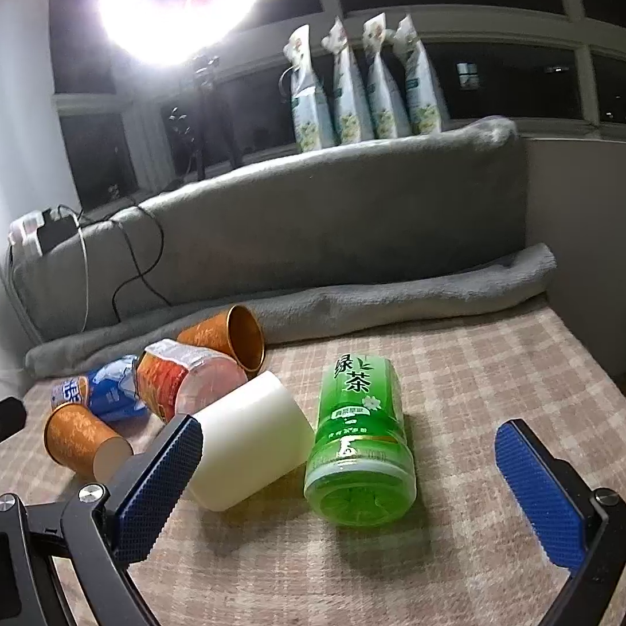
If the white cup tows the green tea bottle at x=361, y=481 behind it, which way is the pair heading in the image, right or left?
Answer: left
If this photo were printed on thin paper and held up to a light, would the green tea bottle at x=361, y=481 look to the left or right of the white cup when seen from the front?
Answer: right
